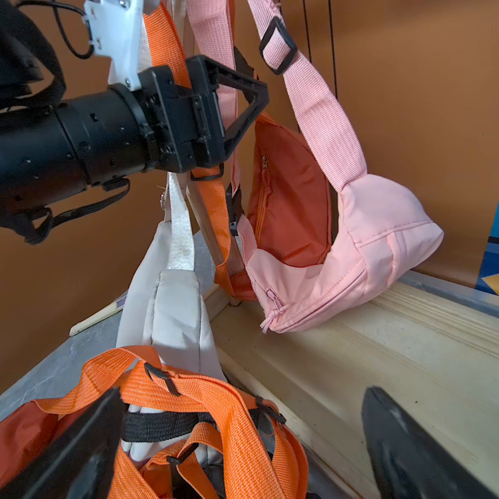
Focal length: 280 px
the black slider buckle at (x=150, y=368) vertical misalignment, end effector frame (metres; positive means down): 0.12
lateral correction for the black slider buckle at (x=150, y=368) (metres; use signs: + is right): -0.08
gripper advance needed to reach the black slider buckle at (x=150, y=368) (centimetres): 11
